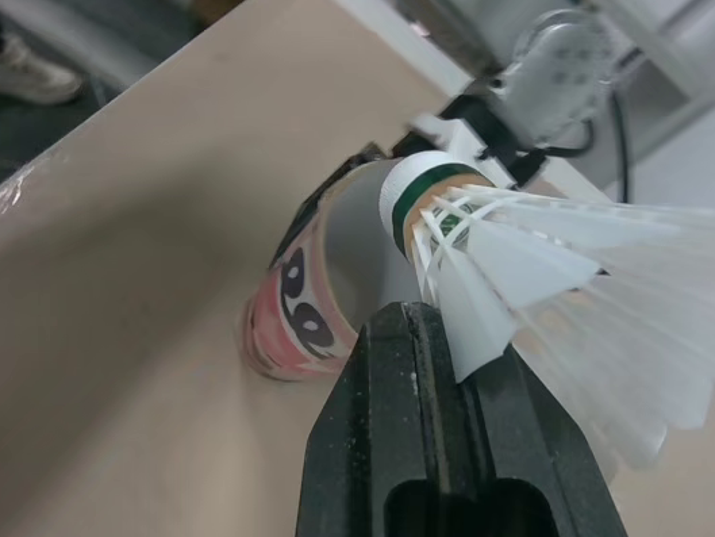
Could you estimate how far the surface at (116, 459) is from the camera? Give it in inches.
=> About 8.4in.
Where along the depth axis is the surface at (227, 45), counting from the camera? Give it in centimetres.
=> About 40.5cm.
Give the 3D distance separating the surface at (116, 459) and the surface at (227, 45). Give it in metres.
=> About 0.311m.
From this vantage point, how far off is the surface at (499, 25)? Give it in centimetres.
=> About 25.0cm.
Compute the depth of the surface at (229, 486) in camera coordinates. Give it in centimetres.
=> About 23.4cm.
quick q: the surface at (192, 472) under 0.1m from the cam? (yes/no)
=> No.
